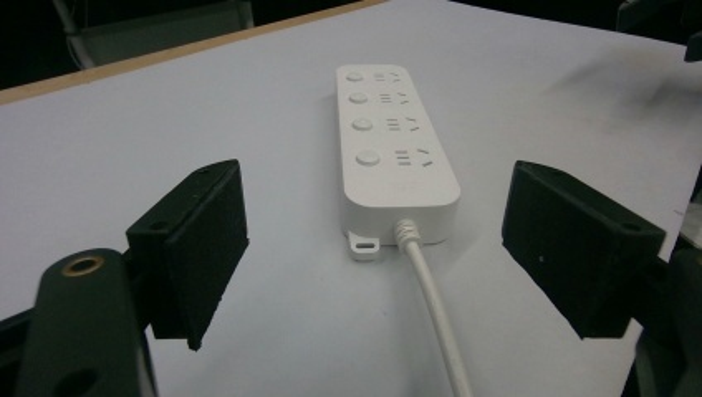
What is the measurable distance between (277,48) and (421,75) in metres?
0.205

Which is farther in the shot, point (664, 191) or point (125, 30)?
point (125, 30)

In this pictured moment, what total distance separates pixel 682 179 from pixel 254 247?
31.3 cm

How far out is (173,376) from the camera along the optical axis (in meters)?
0.155

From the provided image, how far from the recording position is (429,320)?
0.177m

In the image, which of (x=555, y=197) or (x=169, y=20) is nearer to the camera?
(x=555, y=197)

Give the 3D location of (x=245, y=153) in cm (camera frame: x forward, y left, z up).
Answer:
(29.0, 8.5, 3.7)

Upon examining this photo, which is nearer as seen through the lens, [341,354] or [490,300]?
[341,354]

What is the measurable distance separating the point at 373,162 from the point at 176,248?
164mm

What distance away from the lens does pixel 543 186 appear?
0.296 feet

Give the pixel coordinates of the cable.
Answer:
(434, 315)

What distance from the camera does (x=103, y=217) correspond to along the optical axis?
232 mm

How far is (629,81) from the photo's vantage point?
1.332 ft

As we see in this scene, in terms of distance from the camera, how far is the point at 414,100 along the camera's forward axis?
11.58 inches

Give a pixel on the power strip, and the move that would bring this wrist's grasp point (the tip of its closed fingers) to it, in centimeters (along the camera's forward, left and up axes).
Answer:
[396,149], offset (12.9, -2.5, 2.8)

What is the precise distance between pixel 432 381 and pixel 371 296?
0.049 metres

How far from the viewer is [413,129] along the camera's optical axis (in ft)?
0.844

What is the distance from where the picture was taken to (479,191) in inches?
10.02

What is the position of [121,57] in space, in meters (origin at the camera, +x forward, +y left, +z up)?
(1.580, 1.018, 0.630)
